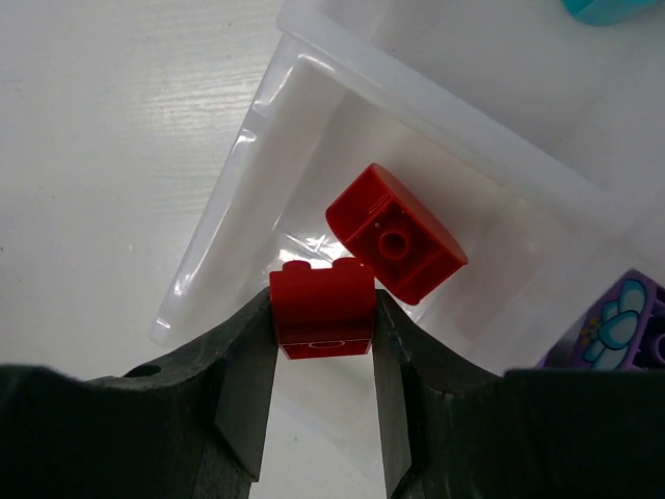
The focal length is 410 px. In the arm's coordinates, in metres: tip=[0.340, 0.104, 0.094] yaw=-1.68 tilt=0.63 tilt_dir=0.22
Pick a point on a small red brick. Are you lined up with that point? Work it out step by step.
Small red brick: at (322, 299)
Going straight down, the gripper lands at: (326, 298)
Error right in the image ~ 0.005 m
Error up in the image ~ 0.009 m
Image right, in the arm's axes = (cos(yaw), sin(yaw)) = (cos(-1.68), sin(-1.68)) = (-0.109, -0.994)
Image up, in the arm's axes = (-sin(yaw), cos(yaw)) = (0.994, -0.109)
Move = error right * image right + error up * image up = 0.005 * (-0.109, -0.994) + 0.009 * (0.994, -0.109) = (0.008, -0.006) m
Target = tip + move = (0.340, 0.104) + (0.008, -0.006) = (0.348, 0.098) m
Length of the move = sqrt(0.008**2 + (-0.006)**2) = 0.010 m
Lined up (within 0.02 m)? 0.010 < 0.02, so yes
